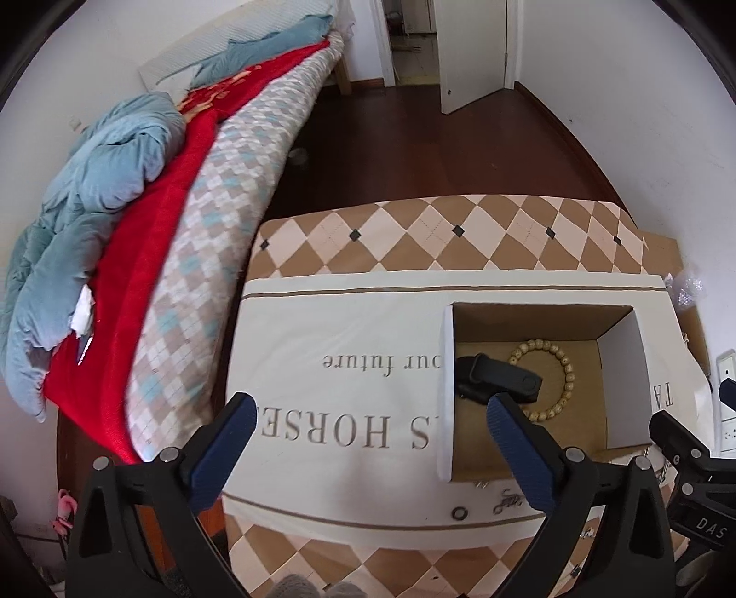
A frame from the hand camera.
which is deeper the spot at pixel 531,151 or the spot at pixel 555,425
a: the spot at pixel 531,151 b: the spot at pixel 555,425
a
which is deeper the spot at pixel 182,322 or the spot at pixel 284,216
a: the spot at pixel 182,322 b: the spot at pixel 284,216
b
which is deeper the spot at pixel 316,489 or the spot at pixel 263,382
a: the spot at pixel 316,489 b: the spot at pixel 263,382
b
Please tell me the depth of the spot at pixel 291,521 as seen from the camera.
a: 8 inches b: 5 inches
a
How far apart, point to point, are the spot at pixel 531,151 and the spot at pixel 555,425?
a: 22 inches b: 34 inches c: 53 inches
c
